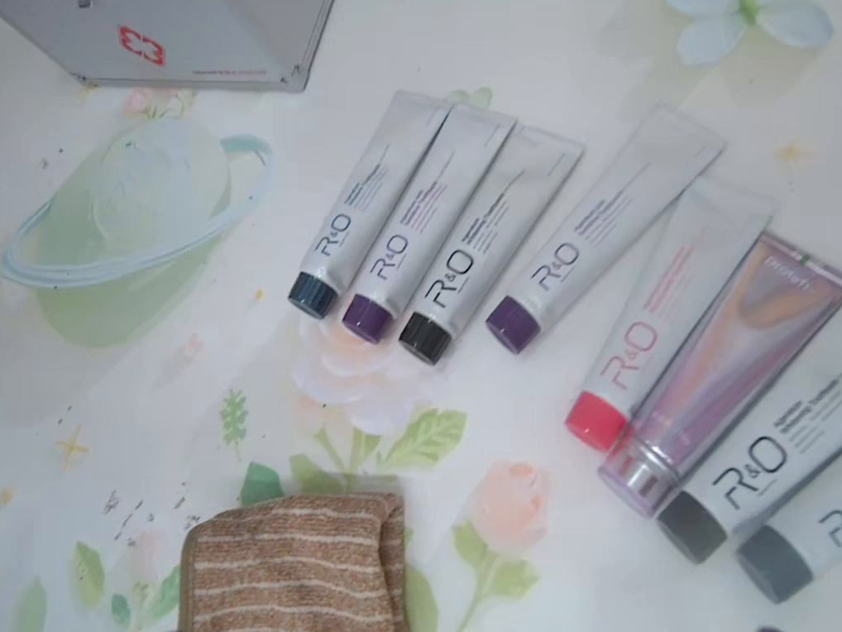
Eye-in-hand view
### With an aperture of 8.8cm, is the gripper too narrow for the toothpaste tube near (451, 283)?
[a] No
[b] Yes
a

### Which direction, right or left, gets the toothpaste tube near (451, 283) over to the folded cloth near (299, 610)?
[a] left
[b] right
a

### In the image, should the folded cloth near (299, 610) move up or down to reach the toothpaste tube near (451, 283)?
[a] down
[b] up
b

